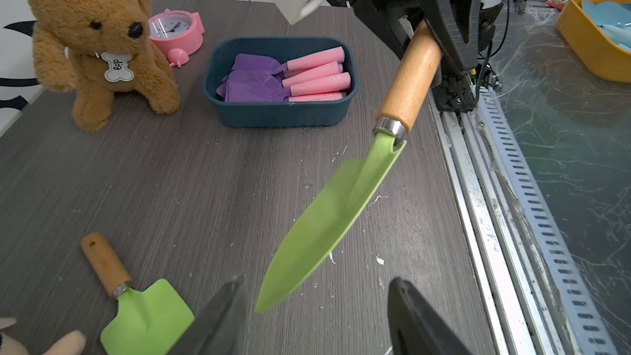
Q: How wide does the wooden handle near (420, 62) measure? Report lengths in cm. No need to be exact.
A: ~2 centimeters.
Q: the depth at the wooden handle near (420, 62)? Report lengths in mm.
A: ~155 millimeters.
